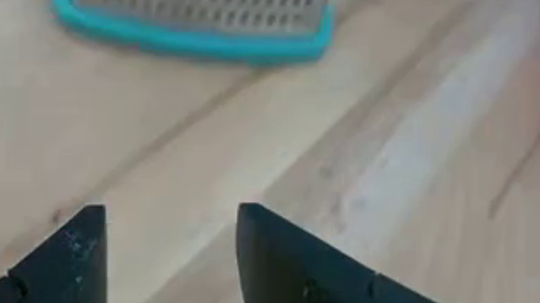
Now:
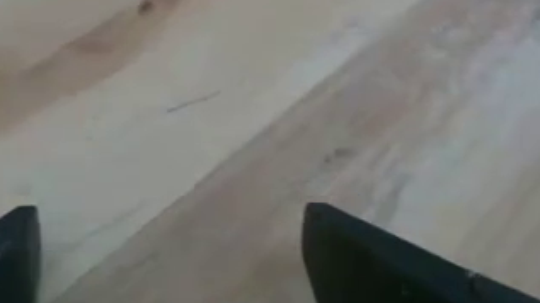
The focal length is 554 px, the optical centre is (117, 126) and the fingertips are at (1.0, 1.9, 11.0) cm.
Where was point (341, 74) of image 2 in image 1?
[197, 260]
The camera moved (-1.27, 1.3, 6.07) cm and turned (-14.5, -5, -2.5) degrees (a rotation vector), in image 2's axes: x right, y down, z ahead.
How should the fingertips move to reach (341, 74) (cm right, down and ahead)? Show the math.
Same point in image 1: (197, 260)
Lens distortion: small
Corrected for the turn = (197, 260) rotated by (14.5, 5, 2.5) degrees = (241, 123)
Shift in x = 241 - 341 = -100 px
Pixels from centre = 241 - 117 = 124 px
Depth = (focal length * move right - pixels from centre * move ahead) / shift = (554 * (-1.27) - 124 * 6.07) / (-100) = (-703.58 - 752.68) / (-100) = -1456.26 / (-100) = 14.6 cm
Right of the camera = (x - centre x) * depth / focal length = (341 - 117) * 14.6 / 554 = 5.9 cm
Down from the camera = (y - centre y) * depth / focal length = (74 - 126) * 14.6 / 554 = -1.4 cm
Offset = (right, down, depth) - fingertips = (5.9, -1.4, 14.6) - (1.0, 1.9, 11.0) = (4.9, -3.3, 3.6) cm
Between the fingers? no
